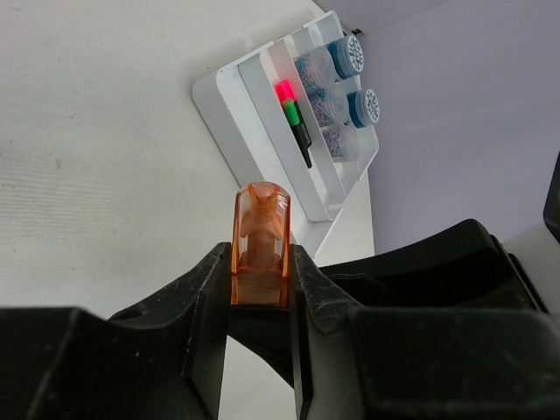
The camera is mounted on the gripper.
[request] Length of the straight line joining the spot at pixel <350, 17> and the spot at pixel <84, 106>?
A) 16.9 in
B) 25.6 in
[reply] B
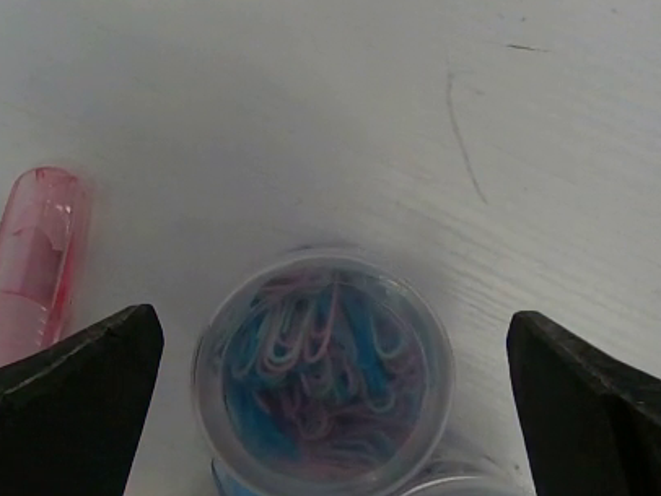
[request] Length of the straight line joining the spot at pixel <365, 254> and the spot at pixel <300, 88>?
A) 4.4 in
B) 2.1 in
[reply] B
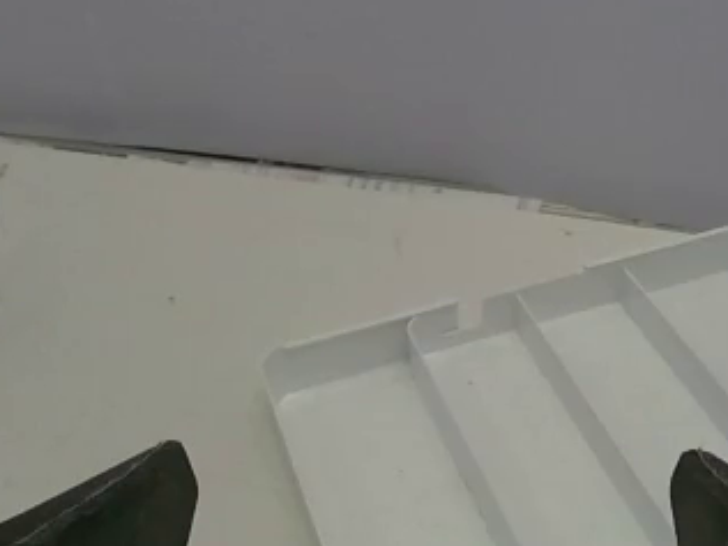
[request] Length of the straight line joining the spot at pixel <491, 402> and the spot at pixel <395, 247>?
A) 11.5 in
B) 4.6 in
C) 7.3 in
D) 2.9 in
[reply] C
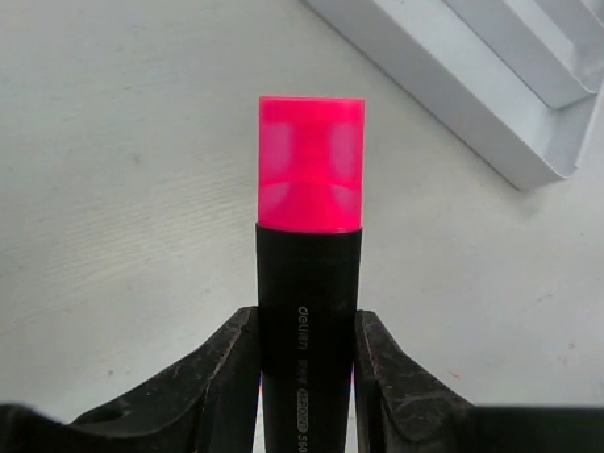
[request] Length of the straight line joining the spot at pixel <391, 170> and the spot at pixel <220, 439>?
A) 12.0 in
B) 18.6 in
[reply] A
